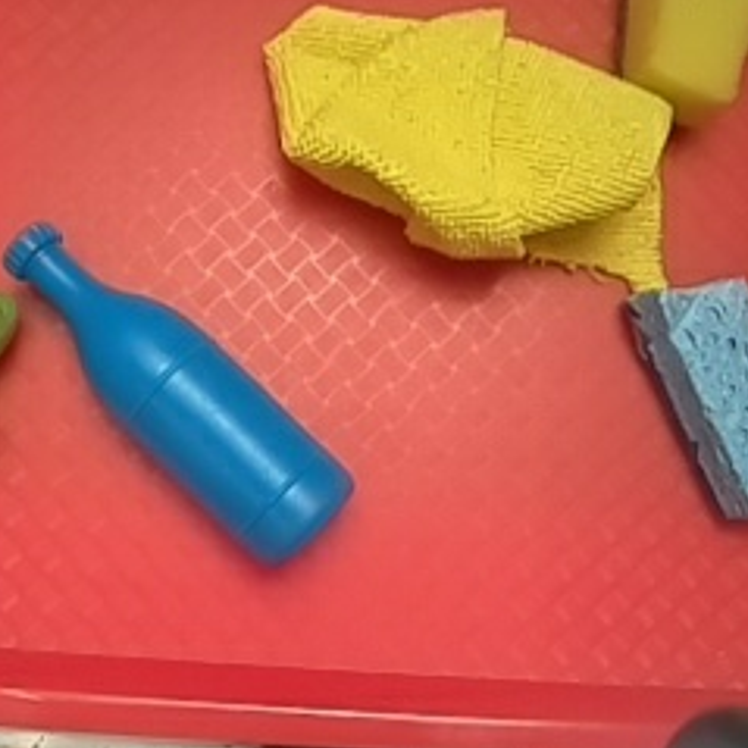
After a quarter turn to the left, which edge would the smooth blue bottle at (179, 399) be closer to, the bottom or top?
Bottom
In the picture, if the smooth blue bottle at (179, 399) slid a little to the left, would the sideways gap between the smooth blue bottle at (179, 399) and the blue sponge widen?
Yes
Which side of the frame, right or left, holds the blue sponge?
Right
